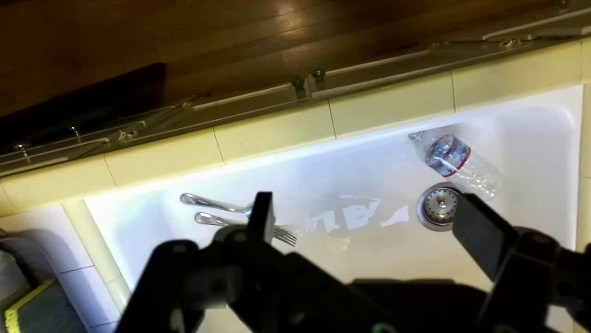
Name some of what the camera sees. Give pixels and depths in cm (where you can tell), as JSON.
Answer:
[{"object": "clear bottle", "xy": [448, 157]}, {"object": "fork", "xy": [284, 235], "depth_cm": 68.9}, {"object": "spoon", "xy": [212, 202], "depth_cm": 65.7}]

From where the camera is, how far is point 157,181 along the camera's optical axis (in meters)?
0.471

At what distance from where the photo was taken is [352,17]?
1.019m

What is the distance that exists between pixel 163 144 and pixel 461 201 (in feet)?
1.279

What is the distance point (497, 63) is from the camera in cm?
40.8

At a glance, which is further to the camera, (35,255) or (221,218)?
(221,218)

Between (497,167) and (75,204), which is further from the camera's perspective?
(497,167)

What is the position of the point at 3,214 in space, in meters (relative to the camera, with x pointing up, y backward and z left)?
(-0.067, -0.483, 0.419)

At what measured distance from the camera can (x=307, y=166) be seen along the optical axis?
64.0cm

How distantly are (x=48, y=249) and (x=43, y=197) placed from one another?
0.076 metres

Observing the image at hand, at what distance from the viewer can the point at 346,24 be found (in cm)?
102.5

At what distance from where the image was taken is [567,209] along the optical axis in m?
0.557

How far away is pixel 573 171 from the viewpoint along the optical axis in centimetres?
52.3

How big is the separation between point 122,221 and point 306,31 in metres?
0.764

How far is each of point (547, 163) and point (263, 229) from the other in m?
0.600

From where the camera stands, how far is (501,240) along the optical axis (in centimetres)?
12.5

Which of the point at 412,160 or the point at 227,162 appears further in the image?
the point at 412,160

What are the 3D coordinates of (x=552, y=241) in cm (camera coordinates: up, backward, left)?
(-2.5, -11.5, -8.6)
